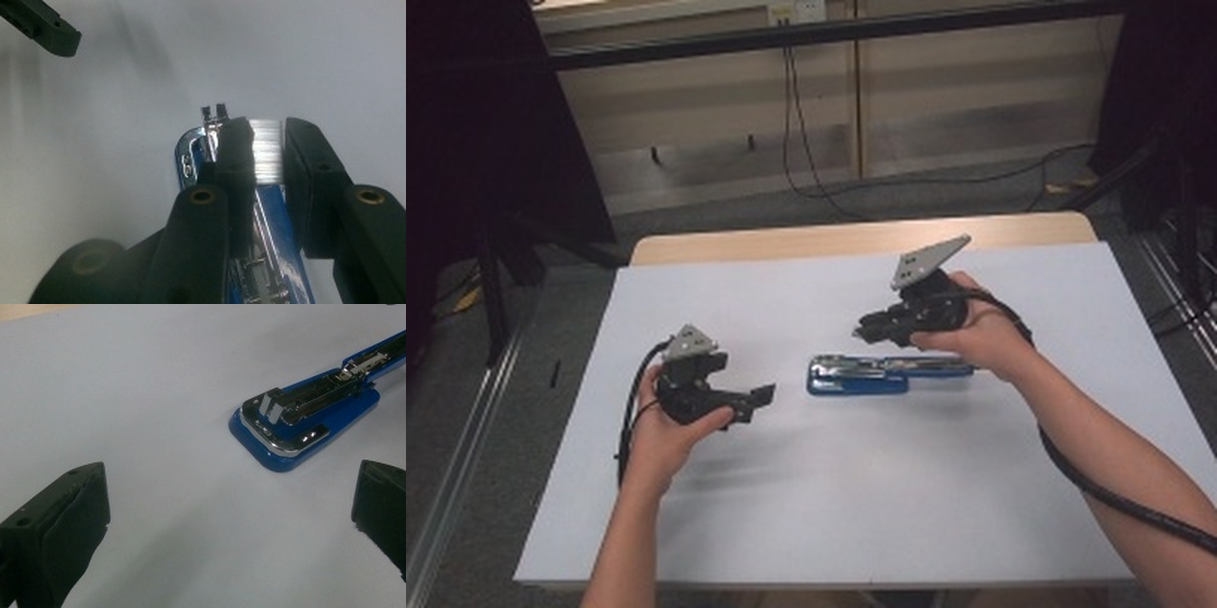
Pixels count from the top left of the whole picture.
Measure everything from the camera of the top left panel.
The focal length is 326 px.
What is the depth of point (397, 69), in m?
0.260
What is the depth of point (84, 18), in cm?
30.7
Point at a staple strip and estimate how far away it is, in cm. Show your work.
Location: (265, 149)
Opposite edges: (265, 119), (267, 183)
Apparent size = sqrt((267 - 265)^2 + (183 - 119)^2) = 64 px
True size: about 1.9 cm
Depth = focal length * true size / apparent size = 326 * 1.9 / 64 = 9.7 cm
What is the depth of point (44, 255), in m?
0.179
